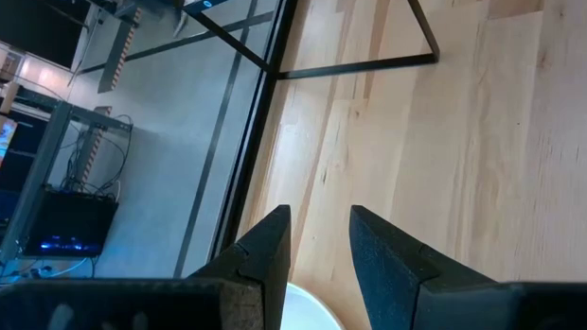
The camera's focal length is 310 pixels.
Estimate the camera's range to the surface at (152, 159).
2.29 meters
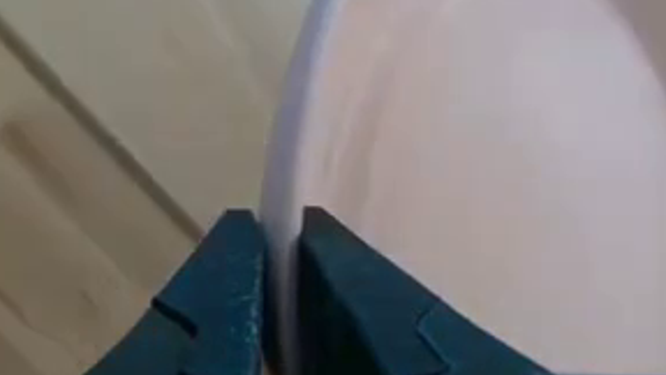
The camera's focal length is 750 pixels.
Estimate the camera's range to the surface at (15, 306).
0.31 meters
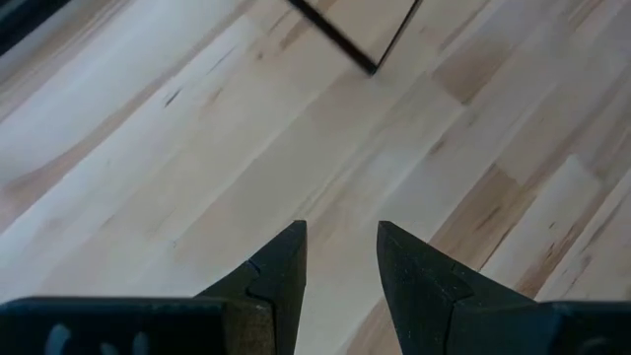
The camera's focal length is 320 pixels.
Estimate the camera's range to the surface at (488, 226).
0.24 meters
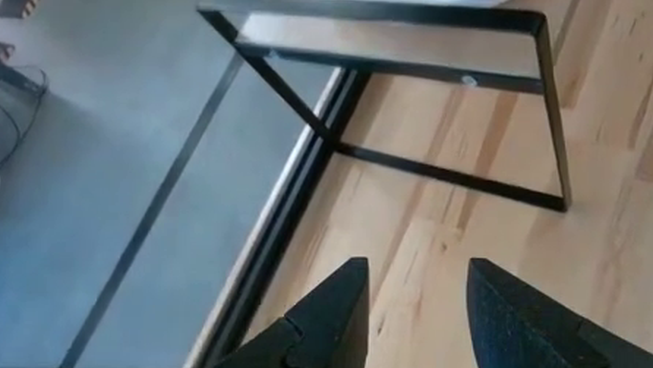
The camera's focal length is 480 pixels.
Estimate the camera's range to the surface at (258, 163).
1.67 meters
